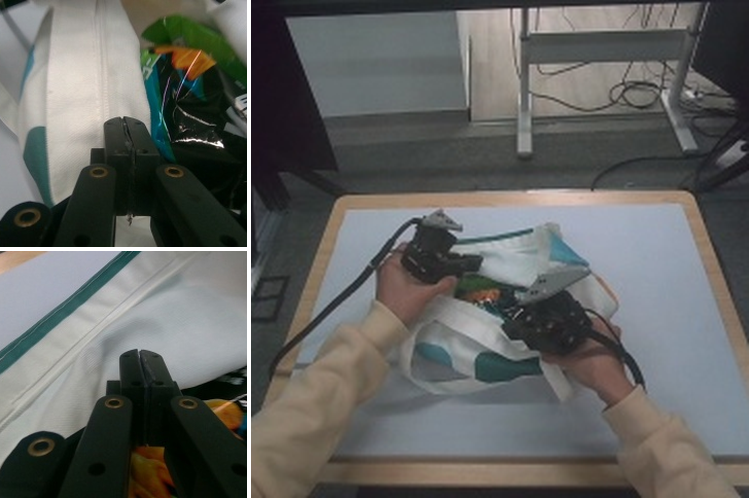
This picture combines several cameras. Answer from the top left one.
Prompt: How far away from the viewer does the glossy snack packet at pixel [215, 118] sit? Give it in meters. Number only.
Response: 0.121

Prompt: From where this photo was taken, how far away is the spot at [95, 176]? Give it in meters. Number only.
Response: 0.070

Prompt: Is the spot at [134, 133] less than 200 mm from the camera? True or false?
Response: true

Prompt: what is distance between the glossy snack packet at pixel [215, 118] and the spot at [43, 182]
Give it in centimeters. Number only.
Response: 9.3

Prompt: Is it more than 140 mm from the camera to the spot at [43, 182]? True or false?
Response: false

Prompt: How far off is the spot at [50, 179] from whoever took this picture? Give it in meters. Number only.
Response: 0.102

